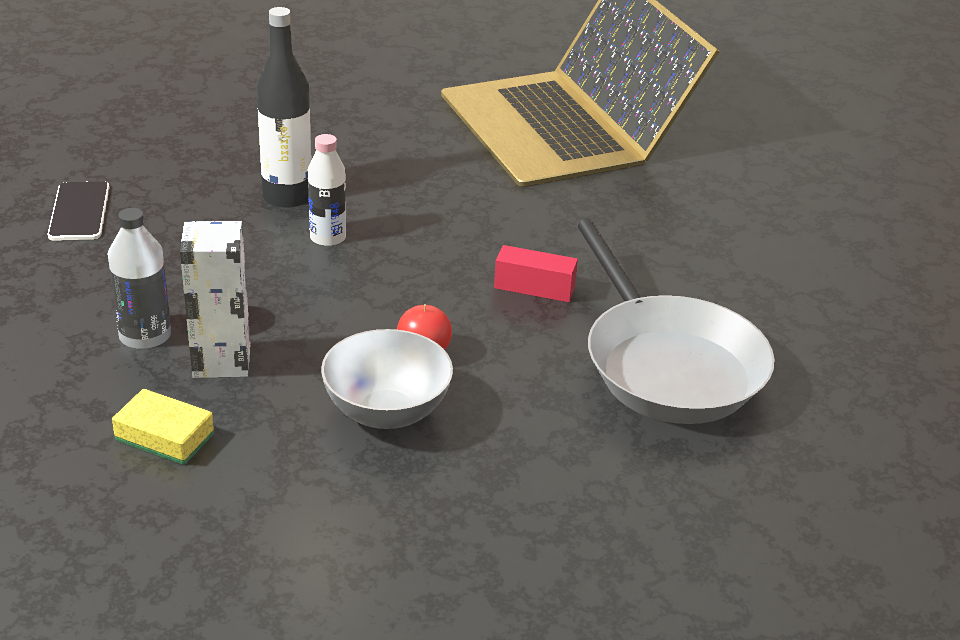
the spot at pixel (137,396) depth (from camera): 170 centimetres
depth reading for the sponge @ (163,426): 166 centimetres
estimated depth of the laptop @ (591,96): 242 centimetres
